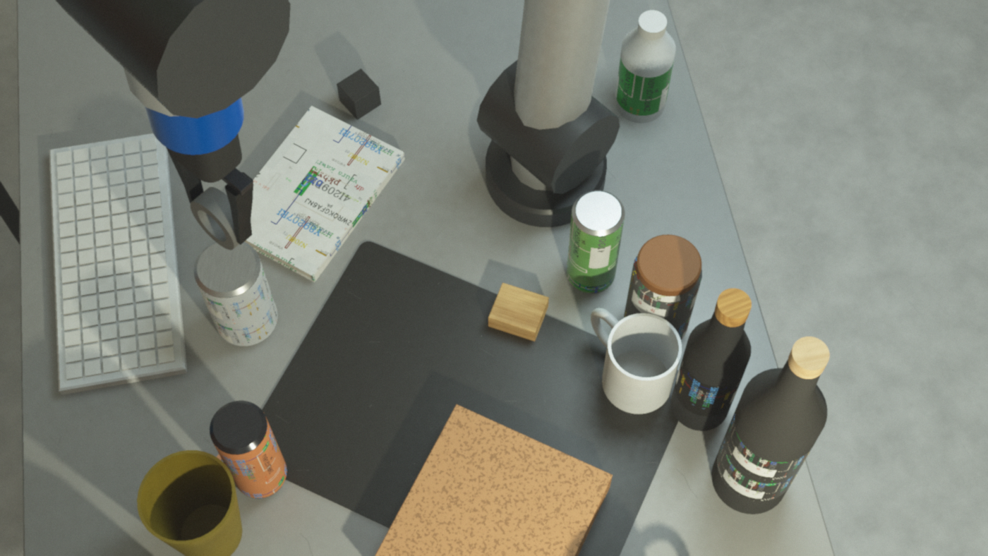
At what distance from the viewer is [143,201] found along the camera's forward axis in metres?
1.473

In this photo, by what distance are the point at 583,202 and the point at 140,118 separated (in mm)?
553

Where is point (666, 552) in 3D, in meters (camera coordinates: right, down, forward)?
(0.169, 0.268, 1.302)

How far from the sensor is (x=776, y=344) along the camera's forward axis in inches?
82.33

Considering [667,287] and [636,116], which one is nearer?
[667,287]

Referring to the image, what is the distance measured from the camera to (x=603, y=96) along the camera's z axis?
155.4cm

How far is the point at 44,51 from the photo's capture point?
5.214 feet

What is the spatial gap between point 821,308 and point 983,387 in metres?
0.271

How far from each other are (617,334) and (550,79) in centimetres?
26.2

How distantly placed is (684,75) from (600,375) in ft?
1.312

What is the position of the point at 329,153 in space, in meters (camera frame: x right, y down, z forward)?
(-0.186, -0.140, 1.501)

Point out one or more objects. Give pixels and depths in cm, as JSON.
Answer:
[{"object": "bottle", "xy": [645, 69], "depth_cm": 144.6}, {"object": "cup", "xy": [191, 504], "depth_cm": 131.0}]

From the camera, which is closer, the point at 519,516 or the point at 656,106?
the point at 519,516

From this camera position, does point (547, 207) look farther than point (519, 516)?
Yes

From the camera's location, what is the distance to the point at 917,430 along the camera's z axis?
2.024 meters

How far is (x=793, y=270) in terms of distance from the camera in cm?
215.2

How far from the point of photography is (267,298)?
135.9cm

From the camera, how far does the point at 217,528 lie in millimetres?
1198
